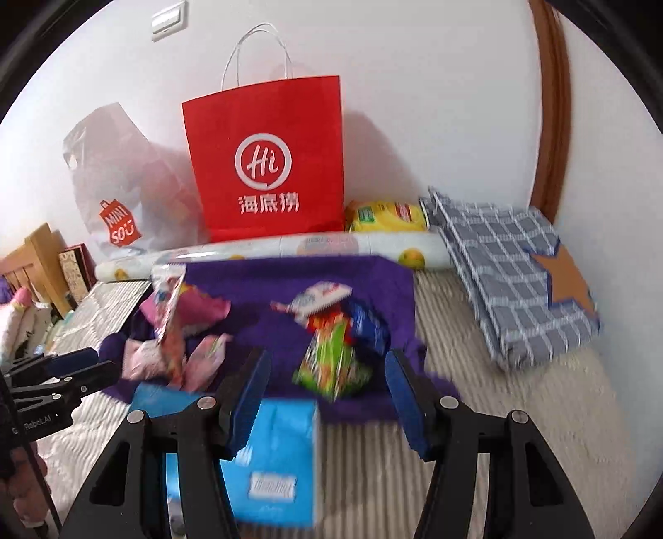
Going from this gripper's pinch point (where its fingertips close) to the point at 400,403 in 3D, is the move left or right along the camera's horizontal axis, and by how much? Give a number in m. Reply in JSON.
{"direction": "right", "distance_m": 0.027}

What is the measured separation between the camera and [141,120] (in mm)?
342

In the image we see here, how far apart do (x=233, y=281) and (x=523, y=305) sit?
391mm

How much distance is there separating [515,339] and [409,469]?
170 mm

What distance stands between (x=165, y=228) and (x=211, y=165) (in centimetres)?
13.4

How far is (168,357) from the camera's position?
200 millimetres

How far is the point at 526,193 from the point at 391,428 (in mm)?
585

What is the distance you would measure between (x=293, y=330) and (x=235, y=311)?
8.3cm

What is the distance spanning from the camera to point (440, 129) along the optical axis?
379mm

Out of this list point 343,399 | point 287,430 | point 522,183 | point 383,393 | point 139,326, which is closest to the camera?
point 287,430

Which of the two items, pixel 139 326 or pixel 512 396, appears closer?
pixel 512 396

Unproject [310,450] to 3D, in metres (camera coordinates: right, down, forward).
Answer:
(-0.010, 0.098, 0.131)

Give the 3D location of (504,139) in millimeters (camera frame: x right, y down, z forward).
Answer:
(369, -311, 365)

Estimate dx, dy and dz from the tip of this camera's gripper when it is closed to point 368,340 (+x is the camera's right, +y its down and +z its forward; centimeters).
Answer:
(3.5, 1.0, 9.3)

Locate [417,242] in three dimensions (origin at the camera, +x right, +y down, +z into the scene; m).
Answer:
(0.131, -0.067, 0.349)

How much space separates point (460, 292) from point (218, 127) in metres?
0.412

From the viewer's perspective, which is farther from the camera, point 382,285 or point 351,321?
point 382,285

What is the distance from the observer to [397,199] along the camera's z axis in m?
0.473

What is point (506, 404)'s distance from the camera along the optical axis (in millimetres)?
190

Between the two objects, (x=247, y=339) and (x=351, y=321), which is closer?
(x=351, y=321)

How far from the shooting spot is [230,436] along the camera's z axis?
0.064 meters

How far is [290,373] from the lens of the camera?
23.5cm

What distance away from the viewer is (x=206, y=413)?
68 mm

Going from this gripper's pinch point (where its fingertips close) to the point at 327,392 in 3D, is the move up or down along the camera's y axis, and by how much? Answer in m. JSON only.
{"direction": "down", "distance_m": 0.034}

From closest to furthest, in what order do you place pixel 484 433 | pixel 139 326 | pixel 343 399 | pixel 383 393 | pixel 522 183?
pixel 484 433 → pixel 343 399 → pixel 383 393 → pixel 139 326 → pixel 522 183

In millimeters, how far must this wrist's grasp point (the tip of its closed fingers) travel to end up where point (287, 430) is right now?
59

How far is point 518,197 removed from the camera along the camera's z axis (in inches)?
17.32
